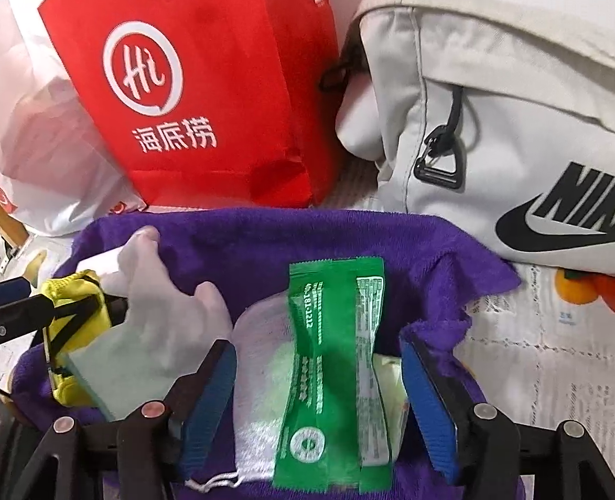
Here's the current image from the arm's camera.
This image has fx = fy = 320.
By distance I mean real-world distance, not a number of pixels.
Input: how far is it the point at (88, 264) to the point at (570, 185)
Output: 0.374 meters
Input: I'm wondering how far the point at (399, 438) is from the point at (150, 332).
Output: 0.164 meters
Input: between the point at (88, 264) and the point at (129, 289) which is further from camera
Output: the point at (88, 264)
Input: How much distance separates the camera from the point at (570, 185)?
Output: 0.142 meters
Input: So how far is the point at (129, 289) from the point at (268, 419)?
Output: 0.119 meters
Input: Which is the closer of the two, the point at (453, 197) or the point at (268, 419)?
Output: the point at (268, 419)
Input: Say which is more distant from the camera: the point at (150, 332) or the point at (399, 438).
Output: the point at (150, 332)
